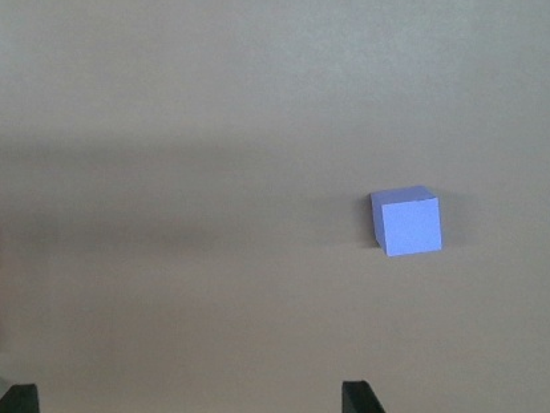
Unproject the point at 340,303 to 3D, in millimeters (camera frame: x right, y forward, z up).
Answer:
(80, 651, -120)

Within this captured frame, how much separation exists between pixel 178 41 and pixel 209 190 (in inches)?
6.95

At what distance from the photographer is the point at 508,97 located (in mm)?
596

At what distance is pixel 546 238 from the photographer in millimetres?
633

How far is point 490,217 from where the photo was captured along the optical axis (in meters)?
0.63

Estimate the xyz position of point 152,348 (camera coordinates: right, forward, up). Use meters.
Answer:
(-0.162, 0.665, -0.187)

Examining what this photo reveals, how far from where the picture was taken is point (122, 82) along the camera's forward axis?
0.59 metres

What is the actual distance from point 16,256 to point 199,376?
286mm

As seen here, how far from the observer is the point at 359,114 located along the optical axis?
60.0cm

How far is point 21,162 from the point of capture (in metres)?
0.61

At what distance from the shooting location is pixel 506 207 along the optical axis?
0.62 meters

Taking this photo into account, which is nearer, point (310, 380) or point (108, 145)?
point (108, 145)

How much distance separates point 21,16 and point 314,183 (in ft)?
1.29

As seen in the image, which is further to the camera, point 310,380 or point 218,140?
point 310,380

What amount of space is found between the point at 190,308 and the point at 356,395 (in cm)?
51.1

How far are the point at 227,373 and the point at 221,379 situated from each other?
0.47 inches

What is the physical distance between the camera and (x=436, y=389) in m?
0.68

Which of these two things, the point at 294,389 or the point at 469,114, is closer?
the point at 469,114

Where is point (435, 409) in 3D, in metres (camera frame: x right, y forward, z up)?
(0.205, 0.685, -0.262)

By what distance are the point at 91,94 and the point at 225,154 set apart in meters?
0.17

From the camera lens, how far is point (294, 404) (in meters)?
0.68
